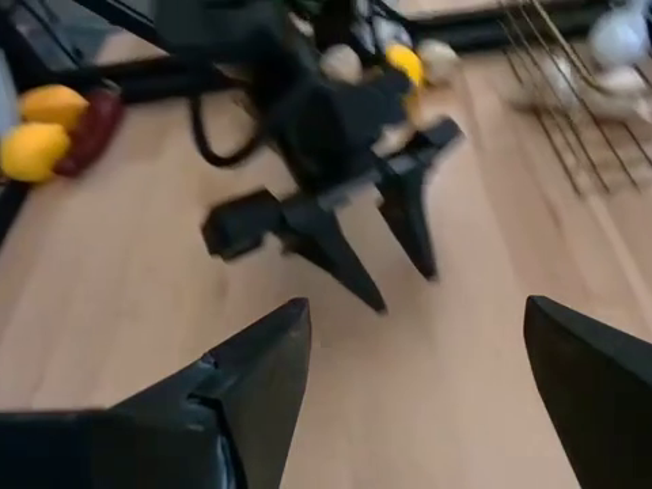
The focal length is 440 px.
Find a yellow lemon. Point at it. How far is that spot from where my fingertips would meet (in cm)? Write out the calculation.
Where the fingertips would meet: at (416, 318), depth: about 10.9 cm
Yellow lemon: at (35, 143), depth: about 45.0 cm
Forward = object depth - fingertip depth = 45.0 - 10.9 = 34.1 cm
Right of the fingertips: about -35.9 cm
Down from the fingertips: about -12.2 cm
Total distance = sqrt(forward^2 + right^2 + down^2) = sqrt(34.1^2 + (-35.9)^2 + (-12.2)^2) = 51.0 cm
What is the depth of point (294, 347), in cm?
8.8
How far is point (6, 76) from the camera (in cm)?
47.5
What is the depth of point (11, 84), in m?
0.480
